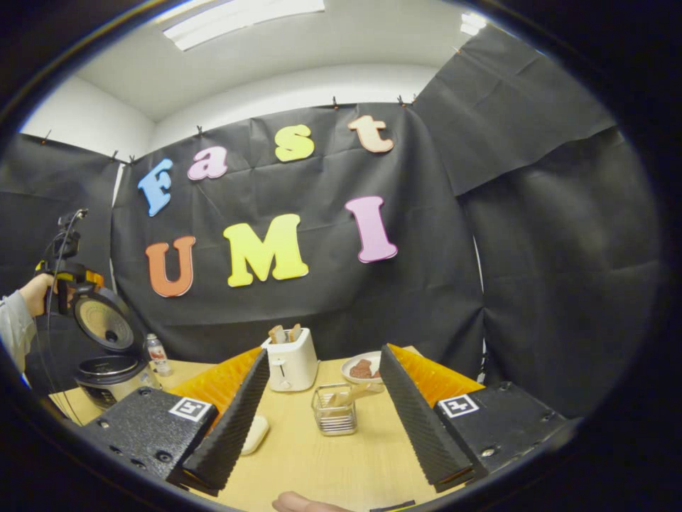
[request] What's the camera depth reading for pixel [435, 336]? Use inches. Just the number.
[reply] 34.6
[request] I want to know how far pixel [359, 181] is from the chopstick holder at [334, 410]. Use inches. Just the number.
[reply] 38.3
[request] The chopstick holder at [334, 410] and pixel [446, 358]: which one is nearer to the camera?
[reply] chopstick holder at [334, 410]
[request] I'd like to know the distance between pixel [435, 336] and pixel [289, 395]. Use inches. Just the number.
[reply] 26.2
